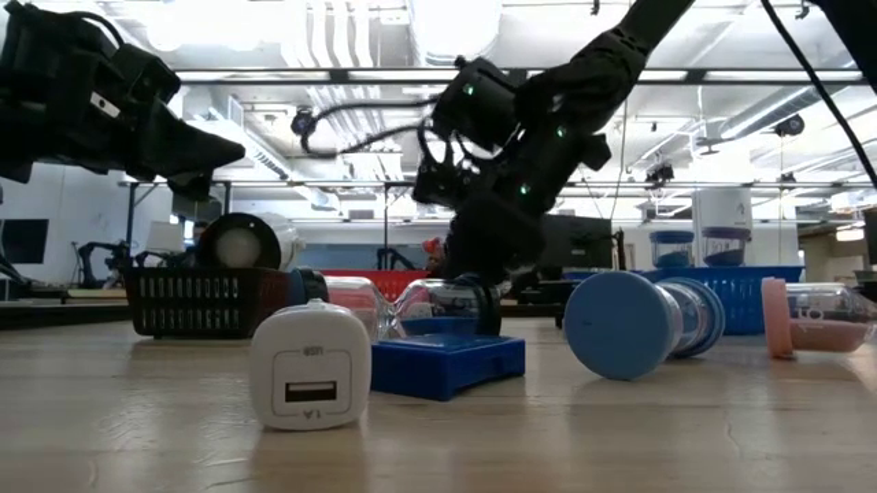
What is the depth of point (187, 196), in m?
0.47
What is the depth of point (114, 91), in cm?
38.5
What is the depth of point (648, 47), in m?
0.38
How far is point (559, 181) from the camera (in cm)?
37.5
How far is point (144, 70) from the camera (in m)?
0.40
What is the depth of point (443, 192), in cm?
36.8
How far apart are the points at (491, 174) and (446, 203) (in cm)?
4.8
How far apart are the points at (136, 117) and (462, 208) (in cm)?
28.8
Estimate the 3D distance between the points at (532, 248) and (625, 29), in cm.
23.4
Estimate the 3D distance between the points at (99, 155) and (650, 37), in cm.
48.5
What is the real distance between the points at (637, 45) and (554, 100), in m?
0.08
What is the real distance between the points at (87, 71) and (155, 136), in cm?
7.2
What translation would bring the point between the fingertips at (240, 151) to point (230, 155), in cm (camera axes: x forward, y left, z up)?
-0.7, 0.5, -0.5
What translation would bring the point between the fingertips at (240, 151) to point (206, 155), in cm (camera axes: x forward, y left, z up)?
-1.3, 2.4, -0.6
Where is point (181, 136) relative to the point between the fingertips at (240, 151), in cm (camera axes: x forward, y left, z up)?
-1.3, 4.5, 1.0
